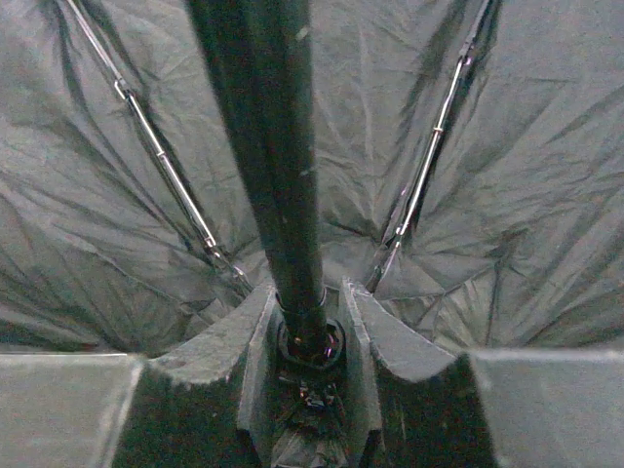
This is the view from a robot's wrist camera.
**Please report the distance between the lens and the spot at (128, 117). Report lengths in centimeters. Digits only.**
31

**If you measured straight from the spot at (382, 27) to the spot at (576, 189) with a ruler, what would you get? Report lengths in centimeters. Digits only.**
17

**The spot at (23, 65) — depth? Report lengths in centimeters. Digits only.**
33

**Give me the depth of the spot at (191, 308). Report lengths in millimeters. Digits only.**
253

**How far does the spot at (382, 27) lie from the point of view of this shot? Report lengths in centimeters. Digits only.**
30

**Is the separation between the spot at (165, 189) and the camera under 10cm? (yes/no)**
No

